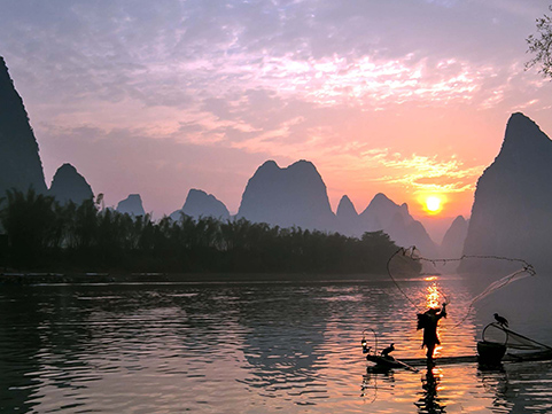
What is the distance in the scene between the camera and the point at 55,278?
251 feet

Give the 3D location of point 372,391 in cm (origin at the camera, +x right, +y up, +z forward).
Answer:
(256, -491, 1468)

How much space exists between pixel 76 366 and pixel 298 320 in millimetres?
16495

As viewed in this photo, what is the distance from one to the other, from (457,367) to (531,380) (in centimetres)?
265

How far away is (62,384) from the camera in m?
16.2

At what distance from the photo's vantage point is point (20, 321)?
107 feet

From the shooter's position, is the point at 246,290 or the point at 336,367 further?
the point at 246,290

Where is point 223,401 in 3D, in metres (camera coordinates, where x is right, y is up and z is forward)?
(-1.25, -4.72, 13.75)

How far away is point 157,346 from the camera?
23439 mm

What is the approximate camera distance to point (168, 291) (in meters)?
62.8

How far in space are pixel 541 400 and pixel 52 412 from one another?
11.6 m

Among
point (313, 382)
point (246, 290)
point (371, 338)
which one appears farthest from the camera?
point (246, 290)

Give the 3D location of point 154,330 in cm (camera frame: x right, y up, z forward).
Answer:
(-598, -618, 2881)

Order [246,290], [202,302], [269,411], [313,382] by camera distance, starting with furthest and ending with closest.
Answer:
[246,290] → [202,302] → [313,382] → [269,411]

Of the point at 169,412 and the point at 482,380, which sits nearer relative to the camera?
the point at 169,412

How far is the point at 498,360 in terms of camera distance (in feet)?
59.3

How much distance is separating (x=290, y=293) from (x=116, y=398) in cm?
4941

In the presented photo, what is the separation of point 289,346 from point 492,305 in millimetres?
30734

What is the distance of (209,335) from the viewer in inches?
1055

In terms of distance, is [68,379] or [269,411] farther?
[68,379]

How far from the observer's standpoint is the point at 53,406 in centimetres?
1368

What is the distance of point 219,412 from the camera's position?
12697 millimetres

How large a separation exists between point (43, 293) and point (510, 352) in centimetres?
4953
